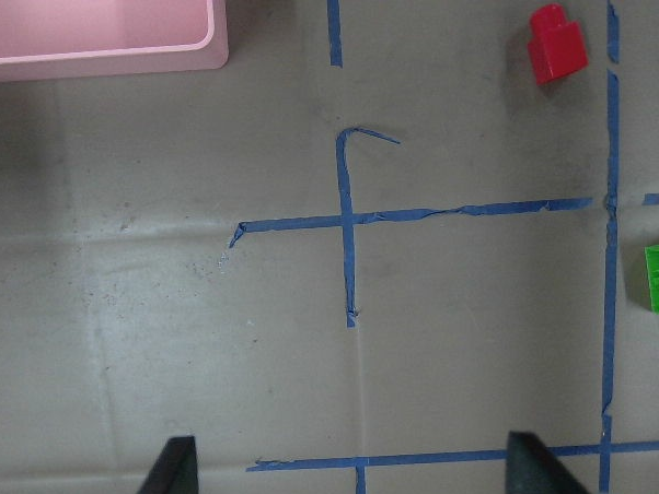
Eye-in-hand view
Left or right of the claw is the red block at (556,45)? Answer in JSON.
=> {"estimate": "right"}
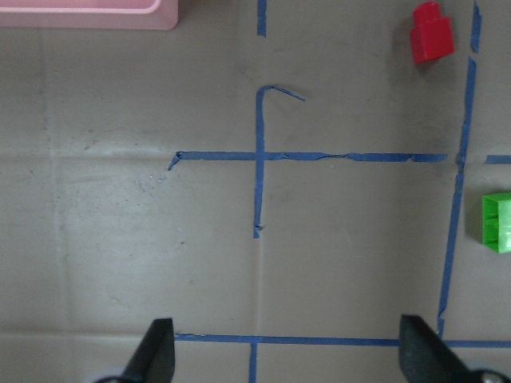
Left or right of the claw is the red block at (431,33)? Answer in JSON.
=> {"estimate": "right"}
